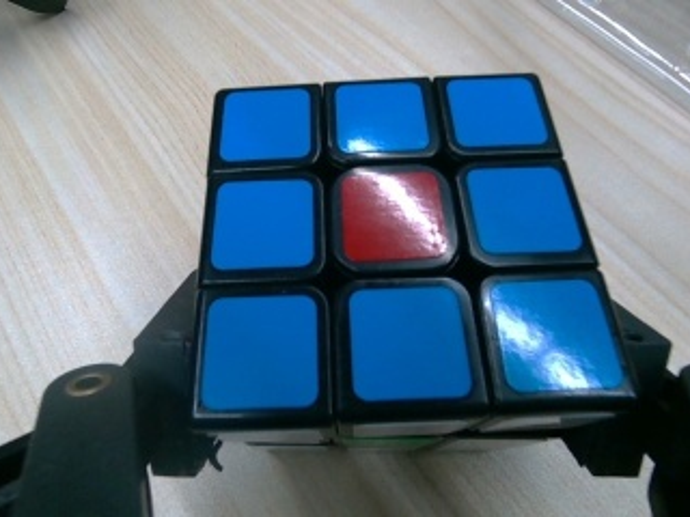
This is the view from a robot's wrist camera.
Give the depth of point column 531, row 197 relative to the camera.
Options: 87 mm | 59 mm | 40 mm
59 mm
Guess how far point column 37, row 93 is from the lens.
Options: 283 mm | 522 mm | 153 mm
153 mm
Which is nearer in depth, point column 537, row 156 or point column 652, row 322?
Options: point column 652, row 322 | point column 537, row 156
point column 537, row 156
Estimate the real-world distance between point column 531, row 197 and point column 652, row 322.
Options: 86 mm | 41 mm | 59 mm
86 mm
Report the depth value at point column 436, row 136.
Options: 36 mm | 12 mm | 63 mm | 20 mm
63 mm
